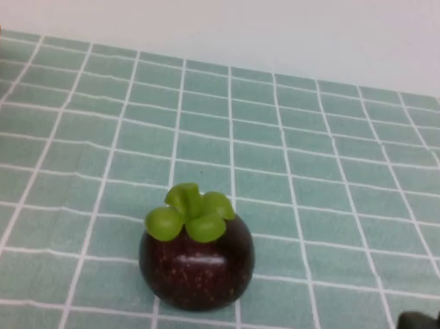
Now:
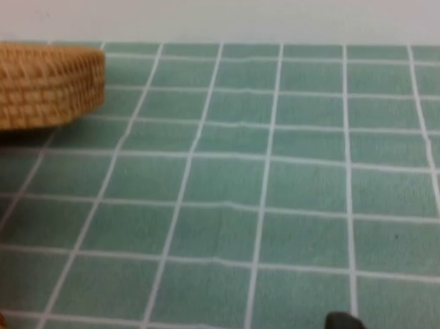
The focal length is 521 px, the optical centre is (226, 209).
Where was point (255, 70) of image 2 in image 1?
[117, 65]
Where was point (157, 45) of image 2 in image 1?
[39, 36]
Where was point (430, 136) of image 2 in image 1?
[233, 120]
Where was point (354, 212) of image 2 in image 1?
[176, 157]
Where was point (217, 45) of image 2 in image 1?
[88, 44]
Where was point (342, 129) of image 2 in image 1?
[176, 110]
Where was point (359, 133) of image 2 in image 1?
[188, 114]
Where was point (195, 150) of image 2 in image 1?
[65, 108]
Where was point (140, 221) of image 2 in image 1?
[19, 146]
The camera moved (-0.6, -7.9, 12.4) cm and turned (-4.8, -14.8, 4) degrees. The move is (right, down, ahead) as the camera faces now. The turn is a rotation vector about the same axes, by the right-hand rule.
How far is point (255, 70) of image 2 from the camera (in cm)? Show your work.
Same point in image 1: (117, 65)
Lens distortion: small
With the camera's turn undone = (117, 65) rotated by (4.8, 14.8, -4) degrees = (241, 24)
Shift in y = 24 − 70 = -46 px
Pixels from centre = 24 − 209 = -185 px
Depth = (focal length × move down − pixels from centre × move ahead) / shift = (521 × (-7.9) − (-185) × 12.4) / (-46) = (-4115.9 − (-2294)) / (-46) = -1821.9 / (-46) = 39.6 cm
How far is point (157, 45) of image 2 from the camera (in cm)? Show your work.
Same point in image 1: (39, 36)
Lens distortion: small
With the camera's turn undone = (39, 36) rotated by (4.8, 14.8, -4) degrees = (165, 7)
Shift in y = 7 − 45 = -38 px
Pixels from centre = 7 − 209 = -202 px
Depth = (focal length × move down − pixels from centre × move ahead) / shift = (521 × (-7.9) − (-202) × 12.4) / (-38) = (-4115.9 − (-2504.8)) / (-38) = -1611.1 / (-38) = 42.4 cm
